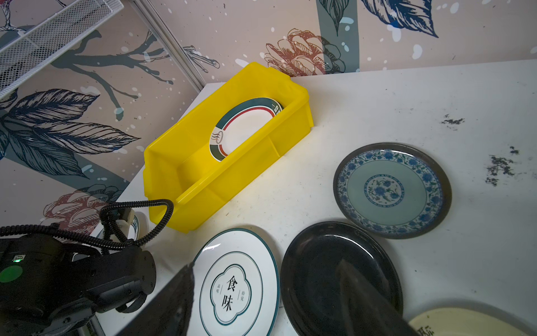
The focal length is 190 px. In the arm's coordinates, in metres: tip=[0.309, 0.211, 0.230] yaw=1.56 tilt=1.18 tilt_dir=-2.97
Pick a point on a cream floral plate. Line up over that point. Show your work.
Cream floral plate: pixel (442, 321)
Spot straight below the gripper: (331, 307)
Error right in the image ≈ 0.116 m
Error up in the image ≈ -0.013 m
Image right, in the arm's axes = (cos(yaw), sin(yaw)) = (cos(1.56), sin(1.56)) = (0.011, 1.000)
Image up, in the arm's axes = (-sin(yaw), cos(yaw)) = (-1.000, 0.011)
Move = error right × image right + error up × image up = 0.116 × (0.011, 1.000) + (-0.013) × (-1.000, 0.011) = (0.014, 0.116) m
Target = tip + move = (0.309, 0.211) + (0.014, 0.116) = (0.323, 0.327) m
Distance to move = √(0.014² + 0.116²) = 0.117 m
Lined up to begin with (within 0.02 m)? 0.117 ≥ 0.02, so no
